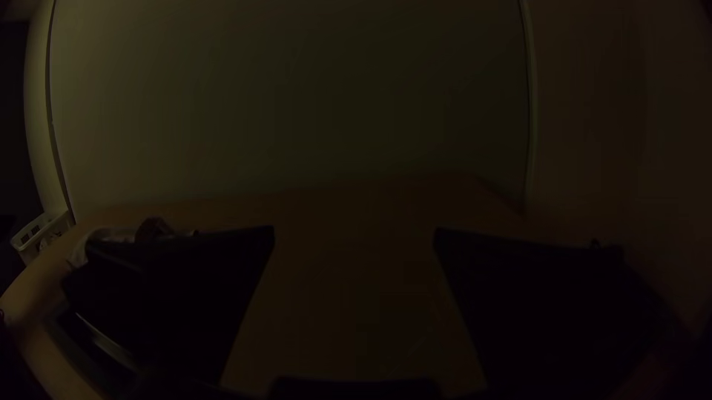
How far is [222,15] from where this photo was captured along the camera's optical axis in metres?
0.465

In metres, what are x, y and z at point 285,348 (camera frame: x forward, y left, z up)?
(0.183, 0.063, -0.164)

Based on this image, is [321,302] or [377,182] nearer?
[321,302]

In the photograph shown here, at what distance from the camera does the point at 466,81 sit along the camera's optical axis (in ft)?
1.805

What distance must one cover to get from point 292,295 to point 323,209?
216 mm

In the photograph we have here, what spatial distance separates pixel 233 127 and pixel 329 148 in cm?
23.8

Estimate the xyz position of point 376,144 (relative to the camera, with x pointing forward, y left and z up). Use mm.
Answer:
(587, -50, 56)

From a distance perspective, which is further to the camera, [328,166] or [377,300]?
[328,166]

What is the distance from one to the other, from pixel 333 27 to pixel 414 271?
1.636 feet

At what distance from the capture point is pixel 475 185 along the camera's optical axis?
47.2cm

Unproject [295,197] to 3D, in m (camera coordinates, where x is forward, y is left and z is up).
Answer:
(0.524, 0.124, -0.060)

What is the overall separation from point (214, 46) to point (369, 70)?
1.233ft

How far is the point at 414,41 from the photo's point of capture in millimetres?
516

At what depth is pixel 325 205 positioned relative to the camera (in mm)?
469

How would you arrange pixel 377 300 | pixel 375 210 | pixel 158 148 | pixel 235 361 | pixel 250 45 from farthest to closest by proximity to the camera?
pixel 158 148 > pixel 250 45 > pixel 375 210 > pixel 377 300 > pixel 235 361

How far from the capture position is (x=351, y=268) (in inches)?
11.58

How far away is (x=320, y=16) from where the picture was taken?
486 mm

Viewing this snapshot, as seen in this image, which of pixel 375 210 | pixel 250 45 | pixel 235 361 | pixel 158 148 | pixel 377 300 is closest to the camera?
pixel 235 361

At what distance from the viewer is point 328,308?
23.3cm

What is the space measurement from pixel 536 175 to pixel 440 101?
1.293 feet

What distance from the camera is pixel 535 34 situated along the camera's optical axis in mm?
503

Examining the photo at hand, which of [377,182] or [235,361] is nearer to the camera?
[235,361]

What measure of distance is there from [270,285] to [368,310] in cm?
12.2
